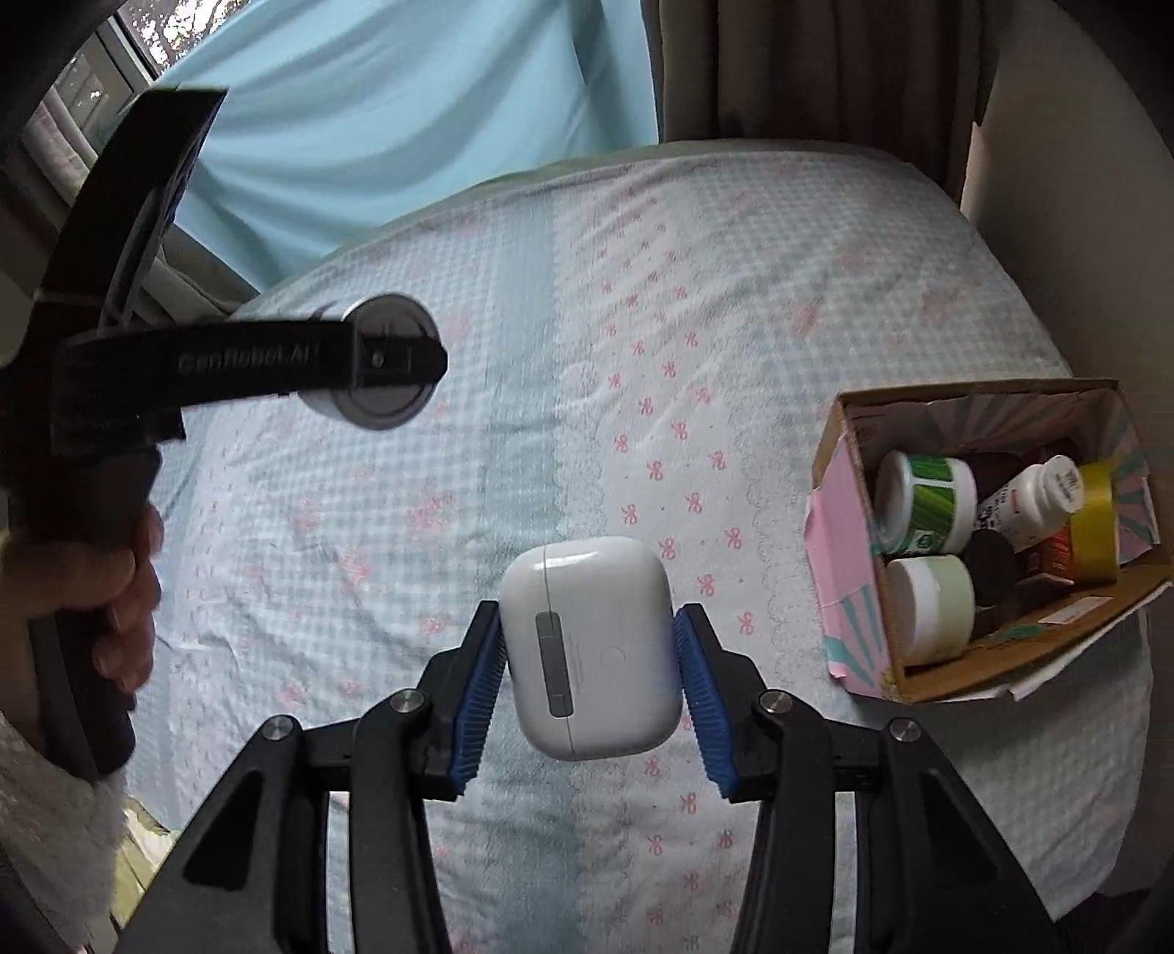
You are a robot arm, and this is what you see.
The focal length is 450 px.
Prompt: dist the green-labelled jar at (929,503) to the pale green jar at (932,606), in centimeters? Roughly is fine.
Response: They're about 6 cm apart.

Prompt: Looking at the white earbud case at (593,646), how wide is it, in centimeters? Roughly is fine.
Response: Just about 4 cm.

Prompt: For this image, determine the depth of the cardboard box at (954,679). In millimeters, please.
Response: It's about 158 mm away.

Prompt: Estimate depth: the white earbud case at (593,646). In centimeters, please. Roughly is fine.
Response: Around 10 cm.

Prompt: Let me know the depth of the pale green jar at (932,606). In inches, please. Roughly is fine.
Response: Looks like 8 in.

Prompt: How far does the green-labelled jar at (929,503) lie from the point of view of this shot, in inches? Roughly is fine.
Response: 8 in.

